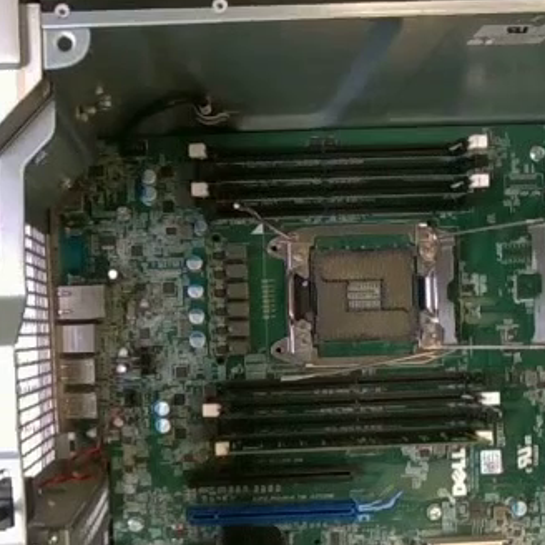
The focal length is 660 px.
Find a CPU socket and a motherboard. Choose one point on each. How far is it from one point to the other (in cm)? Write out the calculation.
CPU socket: at (364, 283), depth ≈ 35.4 cm
Motherboard: at (343, 339), depth ≈ 35.3 cm
Difference across the image ≈ 3.3 cm
Depth difference = 35.4 - 35.3 = 0.1 cm
Straight-line distance = √(difference across the image² + depth difference²) = √(3.3² + 0.1²) = 3.3 cm
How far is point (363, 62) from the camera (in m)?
0.270
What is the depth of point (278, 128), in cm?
35.3
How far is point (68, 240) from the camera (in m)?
0.347
